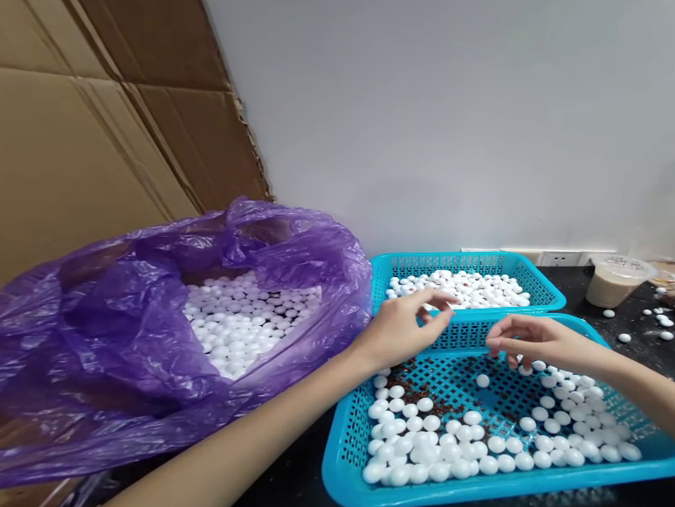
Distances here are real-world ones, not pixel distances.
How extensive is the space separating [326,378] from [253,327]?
0.213 metres

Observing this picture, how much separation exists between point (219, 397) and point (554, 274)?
573 millimetres

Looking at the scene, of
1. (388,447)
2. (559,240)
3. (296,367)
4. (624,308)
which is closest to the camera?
(388,447)

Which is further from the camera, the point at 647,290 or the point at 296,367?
the point at 647,290

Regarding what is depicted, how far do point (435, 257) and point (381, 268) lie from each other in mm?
105

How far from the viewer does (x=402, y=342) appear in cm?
23.9

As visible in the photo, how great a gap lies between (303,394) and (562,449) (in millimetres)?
236

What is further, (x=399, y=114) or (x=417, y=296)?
(x=399, y=114)

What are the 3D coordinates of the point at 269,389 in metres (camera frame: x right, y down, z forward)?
(-0.057, 0.159, 0.271)

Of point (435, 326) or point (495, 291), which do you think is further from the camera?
point (495, 291)

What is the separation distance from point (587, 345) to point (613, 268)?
233 millimetres

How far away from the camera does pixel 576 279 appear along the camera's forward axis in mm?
441

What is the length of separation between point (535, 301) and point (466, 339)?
0.156 meters

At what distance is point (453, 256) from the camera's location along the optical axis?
488 mm

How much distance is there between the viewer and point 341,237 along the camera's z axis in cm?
35.7

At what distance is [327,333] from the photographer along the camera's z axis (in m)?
0.279

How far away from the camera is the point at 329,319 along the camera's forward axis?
280mm

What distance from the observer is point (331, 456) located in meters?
0.195

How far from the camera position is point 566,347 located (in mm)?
191

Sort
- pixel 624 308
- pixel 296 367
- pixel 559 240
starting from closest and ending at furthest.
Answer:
1. pixel 296 367
2. pixel 624 308
3. pixel 559 240

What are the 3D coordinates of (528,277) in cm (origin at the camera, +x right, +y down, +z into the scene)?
(31.0, 5.0, 39.8)

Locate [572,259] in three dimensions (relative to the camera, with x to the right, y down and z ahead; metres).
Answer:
(0.487, 0.008, 0.476)

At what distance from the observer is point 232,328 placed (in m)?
0.417
